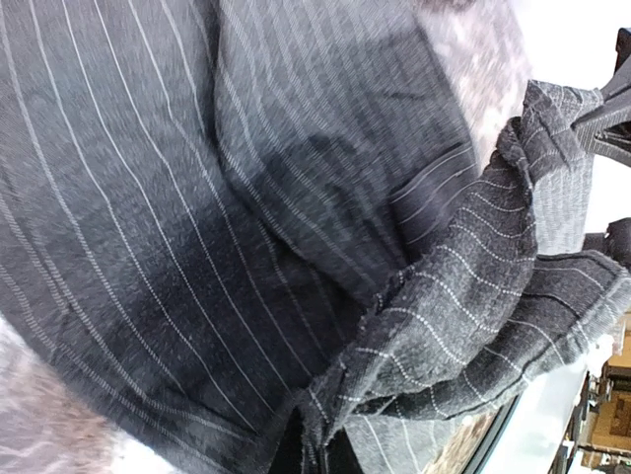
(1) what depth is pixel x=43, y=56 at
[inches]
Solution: 3.3 inches
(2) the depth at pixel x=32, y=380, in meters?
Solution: 0.081 meters
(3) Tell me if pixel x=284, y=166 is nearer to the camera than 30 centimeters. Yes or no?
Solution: yes
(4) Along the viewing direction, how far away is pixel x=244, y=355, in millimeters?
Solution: 128 millimeters
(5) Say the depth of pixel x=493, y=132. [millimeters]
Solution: 270 millimeters
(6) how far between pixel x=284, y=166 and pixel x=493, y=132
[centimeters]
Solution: 23.3 centimeters
